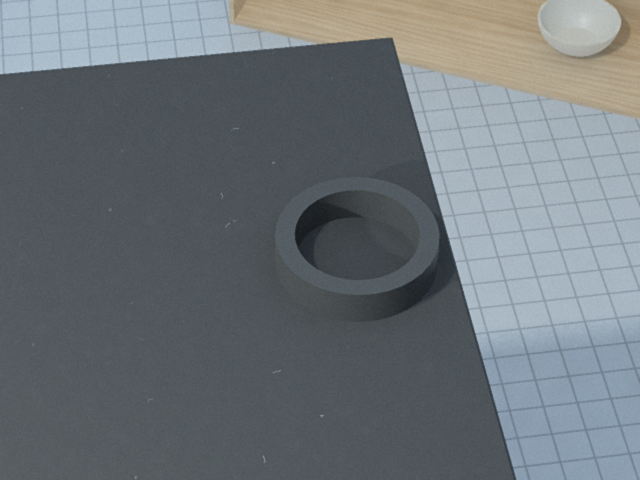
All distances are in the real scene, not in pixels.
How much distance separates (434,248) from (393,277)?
3.5 centimetres

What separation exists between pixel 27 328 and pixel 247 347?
132 millimetres

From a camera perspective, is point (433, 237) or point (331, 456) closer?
point (331, 456)

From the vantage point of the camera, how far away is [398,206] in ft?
3.570

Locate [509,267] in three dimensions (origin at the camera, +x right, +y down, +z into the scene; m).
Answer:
(0.219, 0.032, 2.033)

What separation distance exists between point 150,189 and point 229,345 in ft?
0.467

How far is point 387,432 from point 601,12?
4.640ft

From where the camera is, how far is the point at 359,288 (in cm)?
103.5

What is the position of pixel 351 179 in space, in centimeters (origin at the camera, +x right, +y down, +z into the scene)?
(2.0, -3.8, 109.9)

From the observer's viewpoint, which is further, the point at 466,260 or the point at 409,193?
the point at 466,260

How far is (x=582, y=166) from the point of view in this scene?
2.151 metres

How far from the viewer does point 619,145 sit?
217.7cm

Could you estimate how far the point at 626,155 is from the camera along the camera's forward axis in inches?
85.22

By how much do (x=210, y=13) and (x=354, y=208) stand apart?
1293 mm

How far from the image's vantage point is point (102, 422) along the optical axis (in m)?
0.996

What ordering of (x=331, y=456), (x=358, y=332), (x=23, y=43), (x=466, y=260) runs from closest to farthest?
1. (x=331, y=456)
2. (x=358, y=332)
3. (x=466, y=260)
4. (x=23, y=43)

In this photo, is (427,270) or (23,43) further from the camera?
(23,43)

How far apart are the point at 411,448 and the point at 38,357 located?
0.740 feet

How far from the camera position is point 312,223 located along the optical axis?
1097 millimetres

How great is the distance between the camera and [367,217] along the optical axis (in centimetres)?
110.9

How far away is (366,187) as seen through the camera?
43.08 inches

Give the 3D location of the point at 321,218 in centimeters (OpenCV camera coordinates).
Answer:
(0.1, -1.3, 110.1)

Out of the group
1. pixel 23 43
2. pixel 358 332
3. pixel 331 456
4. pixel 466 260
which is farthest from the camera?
pixel 23 43
